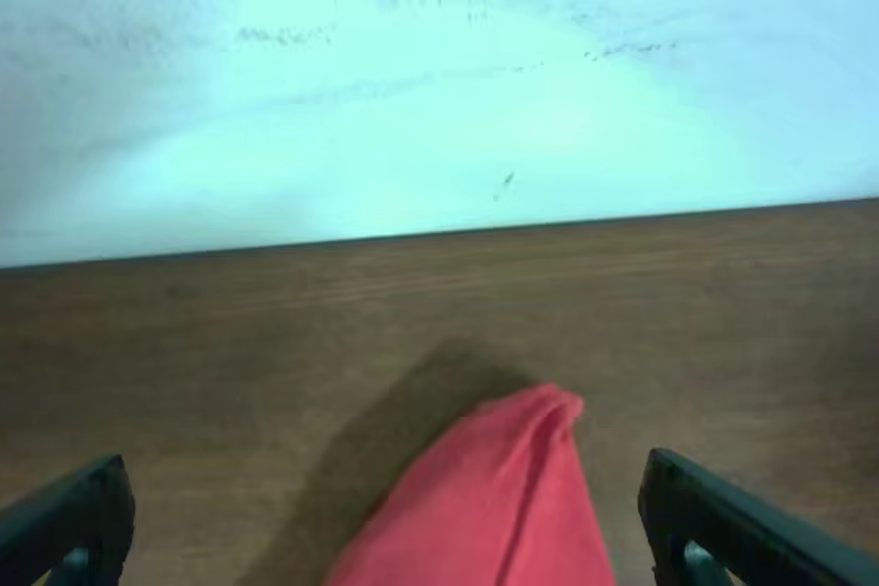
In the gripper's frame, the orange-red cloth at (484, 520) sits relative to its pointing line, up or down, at 72 mm down.
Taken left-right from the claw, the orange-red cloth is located 32 mm right.
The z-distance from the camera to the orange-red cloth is 175 mm.
